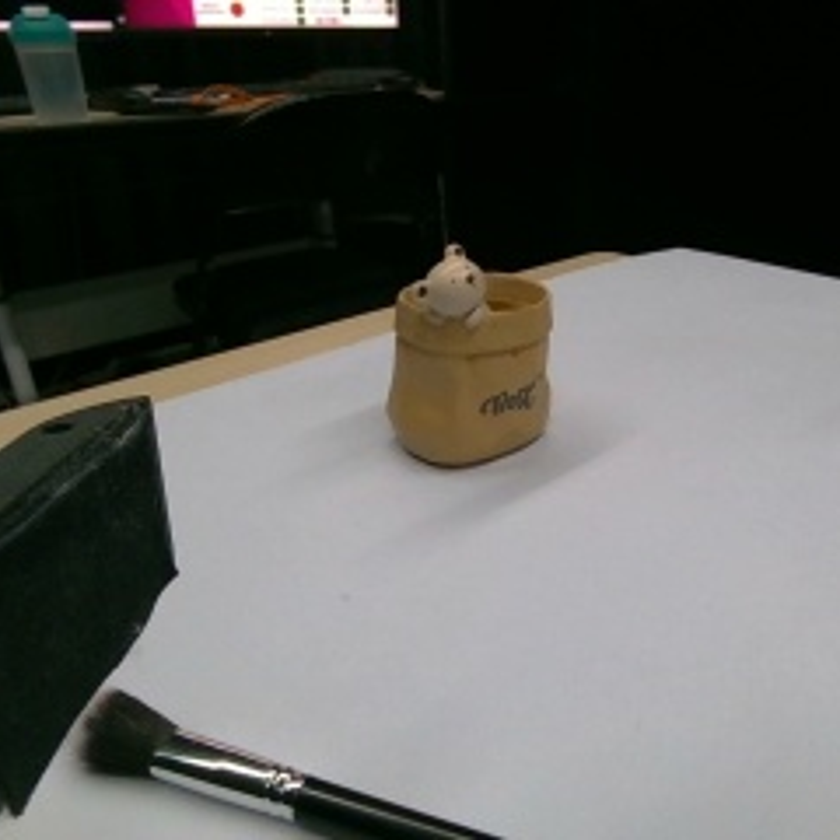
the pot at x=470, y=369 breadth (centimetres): 7.5
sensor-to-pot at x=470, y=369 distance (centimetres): 35.3
